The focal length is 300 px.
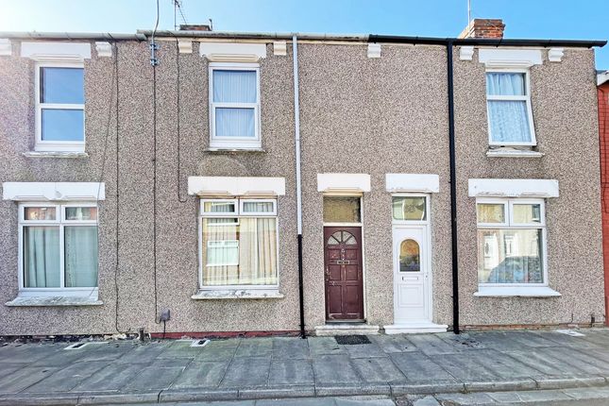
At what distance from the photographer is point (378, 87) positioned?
6.11 metres

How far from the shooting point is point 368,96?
6.09m

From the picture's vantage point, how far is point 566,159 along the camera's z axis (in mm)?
6176

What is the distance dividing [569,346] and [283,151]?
6.11 m

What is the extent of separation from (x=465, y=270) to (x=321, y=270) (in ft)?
9.51

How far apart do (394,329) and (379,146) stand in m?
3.57

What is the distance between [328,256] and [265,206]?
1.61 metres

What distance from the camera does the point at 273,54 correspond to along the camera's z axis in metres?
6.05

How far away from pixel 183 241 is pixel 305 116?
3.40 m

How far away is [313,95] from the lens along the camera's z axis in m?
6.04

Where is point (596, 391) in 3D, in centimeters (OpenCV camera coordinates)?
(386, 249, 399)

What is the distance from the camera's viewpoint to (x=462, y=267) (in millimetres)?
6027

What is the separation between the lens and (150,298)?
570cm

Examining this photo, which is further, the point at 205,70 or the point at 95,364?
the point at 205,70

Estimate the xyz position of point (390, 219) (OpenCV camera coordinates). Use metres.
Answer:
(1.71, 0.33, 6.02)

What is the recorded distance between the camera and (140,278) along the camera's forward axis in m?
5.71

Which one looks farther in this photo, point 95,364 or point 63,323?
point 63,323

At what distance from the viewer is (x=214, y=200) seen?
19.7 ft

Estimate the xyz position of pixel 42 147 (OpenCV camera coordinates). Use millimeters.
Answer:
(-5119, -1081, 5910)

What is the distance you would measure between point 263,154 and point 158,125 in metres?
2.13

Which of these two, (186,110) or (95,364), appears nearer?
(95,364)
